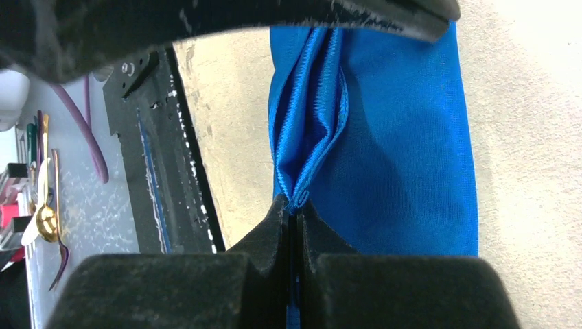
<question>Do I correct left or right to get aligned with the cloth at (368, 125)?</question>
<answer>right</answer>
<question>How far is it, along the gripper's heading, from the fingertips to the cloth? Give it in m. A rough figure will do. Just the number.</question>
<answer>0.03</answer>
